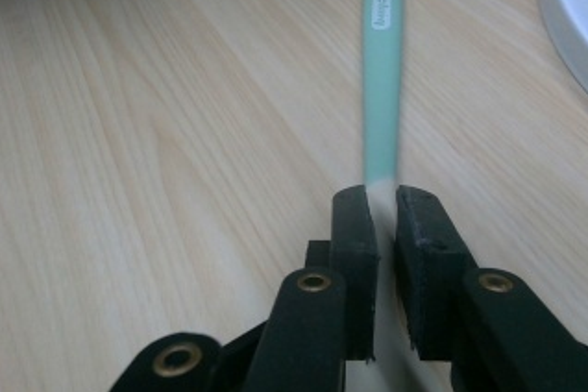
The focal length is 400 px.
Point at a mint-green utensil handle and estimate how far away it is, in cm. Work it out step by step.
Position in the image: (383, 13)
Edge pixels: (363, 78), (400, 78)
Span in pixels = 400 − 363 = 37 px
Real span ≈ 1.3 cm
Depth = focal length × real span ÷ span in pixels = 400 × 1.3 ÷ 37 = 14.1 cm
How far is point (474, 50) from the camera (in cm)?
14.7
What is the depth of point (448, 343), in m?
0.074
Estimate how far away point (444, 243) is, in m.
0.073
